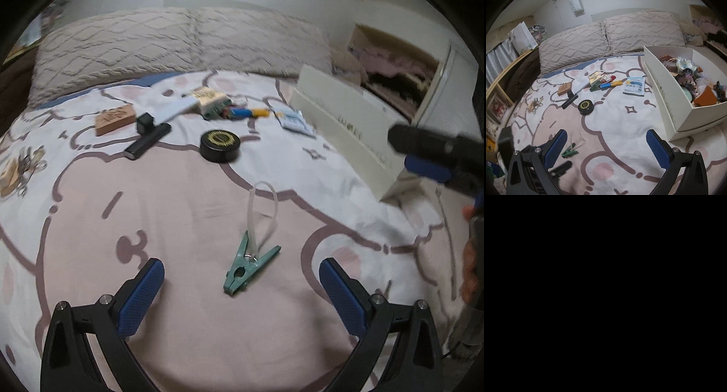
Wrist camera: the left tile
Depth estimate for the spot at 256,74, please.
~21.9 in
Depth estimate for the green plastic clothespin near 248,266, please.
~5.1 in
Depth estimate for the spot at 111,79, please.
~14.7 in
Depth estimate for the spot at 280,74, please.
~23.0 in
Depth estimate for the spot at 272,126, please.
~10.9 in
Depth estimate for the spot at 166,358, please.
~3.3 in
